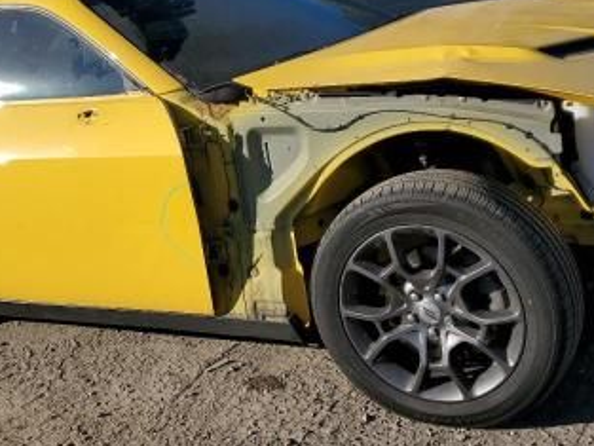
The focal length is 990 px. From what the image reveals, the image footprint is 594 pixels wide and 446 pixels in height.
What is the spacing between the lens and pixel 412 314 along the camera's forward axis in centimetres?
312

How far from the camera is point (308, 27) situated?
13.2 ft

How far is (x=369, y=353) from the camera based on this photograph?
10.4 ft

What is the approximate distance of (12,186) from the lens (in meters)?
3.58

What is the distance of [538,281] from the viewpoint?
9.48 ft

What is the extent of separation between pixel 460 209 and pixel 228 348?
1400 millimetres

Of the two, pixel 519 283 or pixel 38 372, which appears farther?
pixel 38 372

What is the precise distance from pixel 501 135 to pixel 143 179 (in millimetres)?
1169

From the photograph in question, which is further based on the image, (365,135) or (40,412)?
(40,412)

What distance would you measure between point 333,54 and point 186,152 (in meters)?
0.65

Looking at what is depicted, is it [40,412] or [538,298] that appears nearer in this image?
[538,298]

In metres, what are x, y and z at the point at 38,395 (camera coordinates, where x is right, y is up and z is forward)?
(-1.00, -0.67, 3.79)

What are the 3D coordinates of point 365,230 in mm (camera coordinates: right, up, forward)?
(206, -22, 3071)

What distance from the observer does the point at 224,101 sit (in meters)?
3.26

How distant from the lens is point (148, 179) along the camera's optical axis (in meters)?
3.29

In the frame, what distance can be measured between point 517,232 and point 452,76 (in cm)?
49

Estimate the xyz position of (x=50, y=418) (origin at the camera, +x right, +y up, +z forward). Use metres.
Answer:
(-0.91, -0.72, 3.61)

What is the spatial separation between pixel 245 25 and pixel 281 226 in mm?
993

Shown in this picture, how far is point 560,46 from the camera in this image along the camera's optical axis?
3.23m

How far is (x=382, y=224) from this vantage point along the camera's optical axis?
3.04m

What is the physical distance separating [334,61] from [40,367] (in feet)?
5.87
